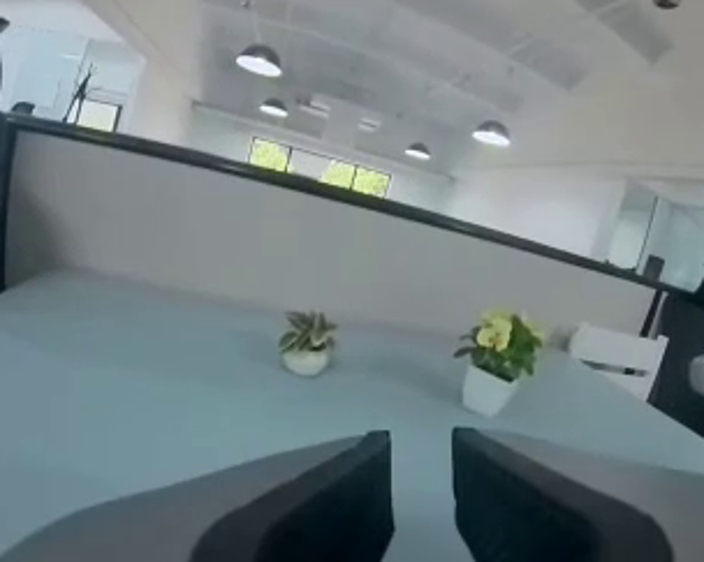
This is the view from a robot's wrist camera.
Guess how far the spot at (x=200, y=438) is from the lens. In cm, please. 33 cm.
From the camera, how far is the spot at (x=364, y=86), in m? 5.07 m.
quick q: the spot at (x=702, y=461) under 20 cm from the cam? No.
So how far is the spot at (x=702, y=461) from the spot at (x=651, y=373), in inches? 23 in.
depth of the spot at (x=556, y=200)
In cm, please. 386 cm.
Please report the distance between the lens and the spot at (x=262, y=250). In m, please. 0.66 m.
